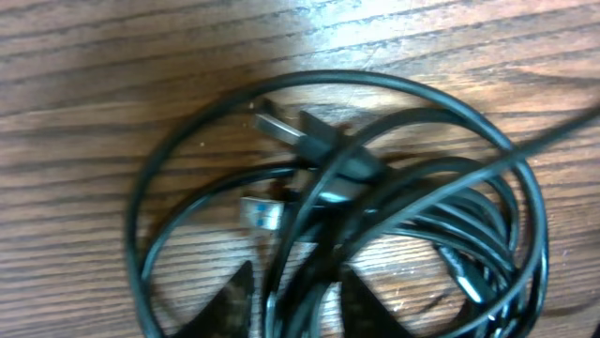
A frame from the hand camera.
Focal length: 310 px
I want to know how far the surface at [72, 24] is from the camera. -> 0.078 m
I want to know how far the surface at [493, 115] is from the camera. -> 0.105 m
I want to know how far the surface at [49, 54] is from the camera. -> 0.080 m
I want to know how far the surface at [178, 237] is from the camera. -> 0.104 m
